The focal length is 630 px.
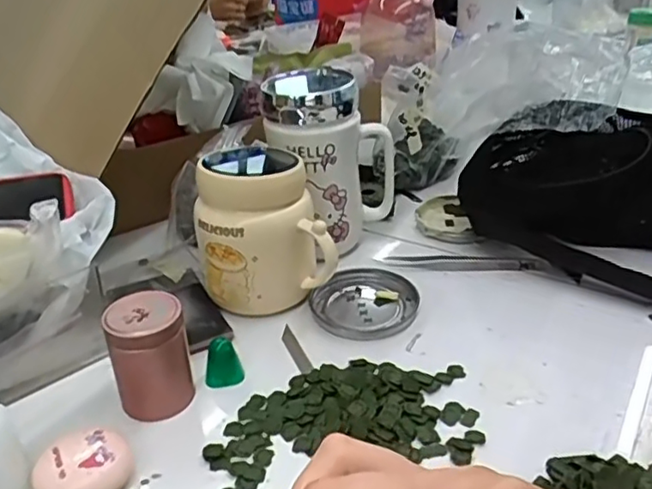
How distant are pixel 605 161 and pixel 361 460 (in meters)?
0.40

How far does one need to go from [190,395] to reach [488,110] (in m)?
0.36

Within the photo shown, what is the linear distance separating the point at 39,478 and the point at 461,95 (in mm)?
588

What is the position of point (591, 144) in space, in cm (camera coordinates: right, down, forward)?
(20.2, -7.6, 47.9)

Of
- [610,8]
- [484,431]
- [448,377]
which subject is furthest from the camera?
[610,8]

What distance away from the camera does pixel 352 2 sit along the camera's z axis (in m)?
1.03

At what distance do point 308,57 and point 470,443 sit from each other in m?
0.47

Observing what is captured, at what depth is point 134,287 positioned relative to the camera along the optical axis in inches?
19.42

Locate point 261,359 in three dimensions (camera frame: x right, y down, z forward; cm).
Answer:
(-4.3, 7.7, 42.3)

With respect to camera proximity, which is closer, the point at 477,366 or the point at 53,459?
the point at 53,459

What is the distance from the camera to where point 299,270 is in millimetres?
466

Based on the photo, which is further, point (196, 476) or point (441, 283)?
point (441, 283)

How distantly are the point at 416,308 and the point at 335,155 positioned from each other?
130mm

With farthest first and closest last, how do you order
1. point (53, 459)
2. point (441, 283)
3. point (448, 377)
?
point (441, 283), point (448, 377), point (53, 459)

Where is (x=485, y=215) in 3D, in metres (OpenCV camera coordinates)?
(0.134, -0.024, 0.528)

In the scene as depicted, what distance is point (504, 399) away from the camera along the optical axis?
0.38 m

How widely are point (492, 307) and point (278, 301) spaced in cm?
15.6

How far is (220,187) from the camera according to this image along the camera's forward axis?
1.392 feet

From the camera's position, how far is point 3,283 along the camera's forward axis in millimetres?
363

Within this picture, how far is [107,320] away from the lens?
14.06 inches

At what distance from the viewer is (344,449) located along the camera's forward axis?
0.605 ft

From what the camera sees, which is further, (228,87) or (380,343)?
(228,87)

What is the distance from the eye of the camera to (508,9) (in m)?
1.05
